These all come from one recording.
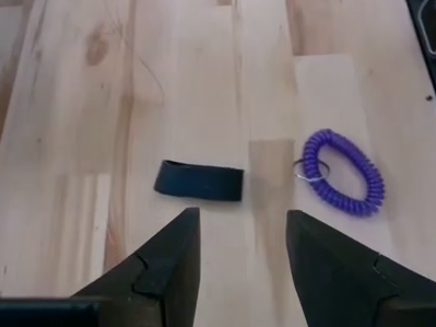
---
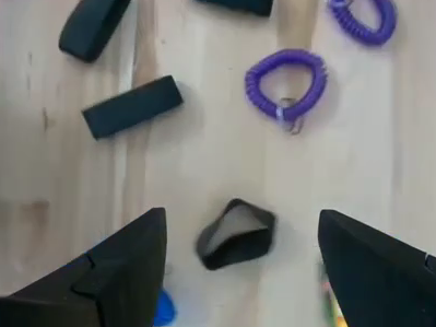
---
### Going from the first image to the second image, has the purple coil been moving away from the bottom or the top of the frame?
the bottom

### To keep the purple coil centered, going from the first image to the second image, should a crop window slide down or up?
up

